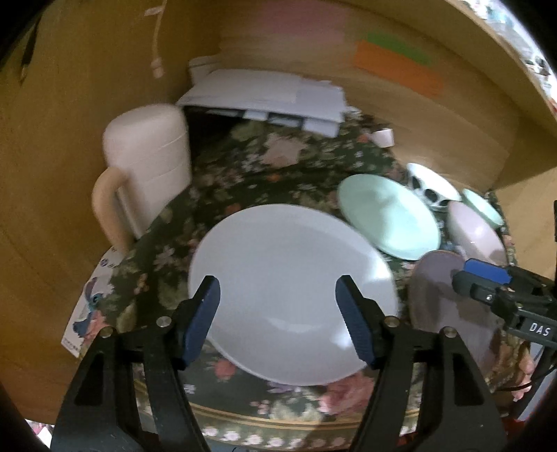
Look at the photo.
farther item, the point at (222, 377) vs the point at (230, 290): the point at (230, 290)
depth separation the point at (419, 308) to the point at (250, 43): 0.091 m
the point at (374, 137)/the point at (248, 333) farther from lens: the point at (374, 137)
the point at (316, 158) distance from viewpoint: 0.298 m
Distance (the point at (419, 308), the point at (250, 43)): 0.493 m
distance the point at (230, 290) to the point at (222, 377): 0.083 m
